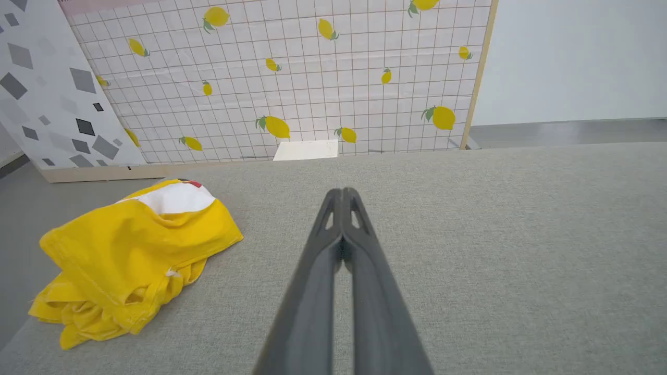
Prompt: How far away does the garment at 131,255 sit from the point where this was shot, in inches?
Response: Looks like 8.0 inches.

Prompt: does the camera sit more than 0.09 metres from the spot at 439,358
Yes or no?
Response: Yes.

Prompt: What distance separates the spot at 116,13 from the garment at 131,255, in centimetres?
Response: Estimated: 88.6 centimetres.

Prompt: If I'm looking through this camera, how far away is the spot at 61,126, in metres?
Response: I'd say 0.933 metres.

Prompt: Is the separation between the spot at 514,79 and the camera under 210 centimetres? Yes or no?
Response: Yes.

